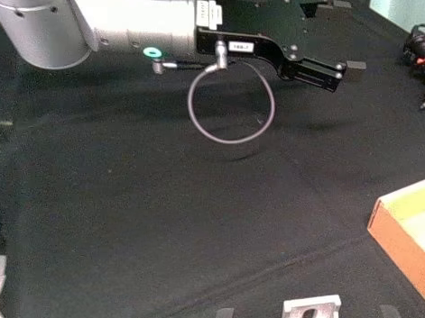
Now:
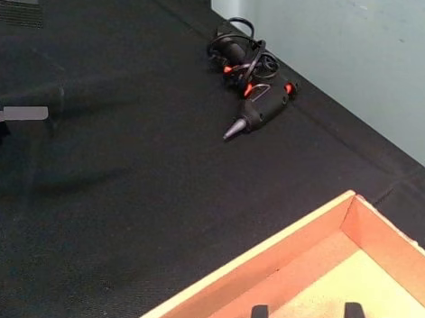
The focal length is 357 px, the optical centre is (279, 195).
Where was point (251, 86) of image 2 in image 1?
out of view
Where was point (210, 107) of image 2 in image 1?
[404, 88]
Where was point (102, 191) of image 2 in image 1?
[347, 131]
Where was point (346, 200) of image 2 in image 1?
out of view
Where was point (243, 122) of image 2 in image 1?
out of view
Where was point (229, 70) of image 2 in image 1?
[421, 62]
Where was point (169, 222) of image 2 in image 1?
[393, 153]
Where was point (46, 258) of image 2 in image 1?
[327, 162]
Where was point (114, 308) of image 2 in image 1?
[372, 193]
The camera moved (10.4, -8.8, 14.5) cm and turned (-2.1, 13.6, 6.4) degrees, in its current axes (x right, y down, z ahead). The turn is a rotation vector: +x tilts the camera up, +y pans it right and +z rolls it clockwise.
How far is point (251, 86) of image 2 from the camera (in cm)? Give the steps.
Same point in image 1: out of view, so can't triangulate
Depth ≈ 36.0 cm
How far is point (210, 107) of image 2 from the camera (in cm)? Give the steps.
Same point in image 1: (404, 88)
Lens distortion: small
Corrected for the turn = (404, 88) rotated by (2.1, -13.6, -6.4) degrees = (303, 71)
Shift in x = 303 - 210 = 93 px
Pixels from centre = 303 - 279 = 24 px
Depth = (focal length × move right - pixels from centre × move ahead) / shift = (357 × 10.4 - 24 × 14.5) / 93 = (3712.8 - 348) / 93 = 3364.8 / 93 = 36.2 cm
